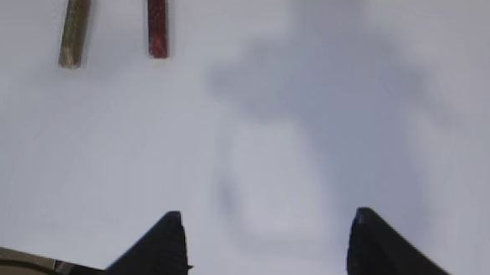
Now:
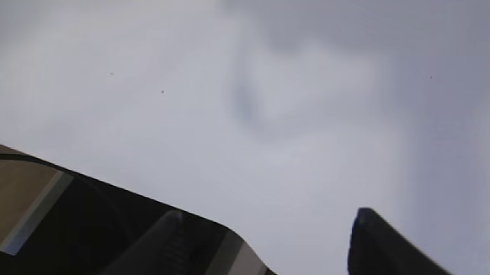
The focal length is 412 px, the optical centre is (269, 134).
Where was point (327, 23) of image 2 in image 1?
[262, 101]
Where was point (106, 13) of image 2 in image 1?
[80, 117]
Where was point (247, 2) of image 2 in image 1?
[196, 93]
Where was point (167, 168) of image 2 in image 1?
hidden
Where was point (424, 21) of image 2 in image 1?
[336, 89]
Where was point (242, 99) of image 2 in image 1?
[201, 172]
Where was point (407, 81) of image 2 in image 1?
[334, 137]
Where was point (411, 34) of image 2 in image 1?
[328, 100]
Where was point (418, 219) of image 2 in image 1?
hidden
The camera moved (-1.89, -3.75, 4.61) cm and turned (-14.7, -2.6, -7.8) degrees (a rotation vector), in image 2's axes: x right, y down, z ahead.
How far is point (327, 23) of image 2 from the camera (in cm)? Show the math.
Same point in image 1: (262, 101)
Lens distortion: small
Without the rotation = (262, 101) rotated by (14.7, 2.6, 7.8) degrees = (293, -9)
Parallax in x = 293 − 327 = -34 px
Pixels from centre = 293 − 269 = 24 px
Depth = (focal length × move right − pixels from centre × move ahead) ÷ parallax = (412 × (-1.89) − 24 × 4.61) ÷ (-34) = (-778.68 − 110.64) ÷ (-34) = -889.32 ÷ (-34) = 26.2 cm
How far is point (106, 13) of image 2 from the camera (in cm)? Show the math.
Same point in image 1: (80, 117)
Lens distortion: small
Without the rotation = (80, 117) rotated by (14.7, 2.6, 7.8) degrees = (104, -16)
Parallax in y = -16 − 13 = -29 px
Pixels from centre = -16 − 134 = -150 px
Depth = (focal length × move down − pixels from centre × move ahead) ÷ parallax = (412 × (-3.75) − (-150) × 4.61) ÷ (-29) = (-1545 − (-691.5)) ÷ (-29) = -853.5 ÷ (-29) = 29.4 cm
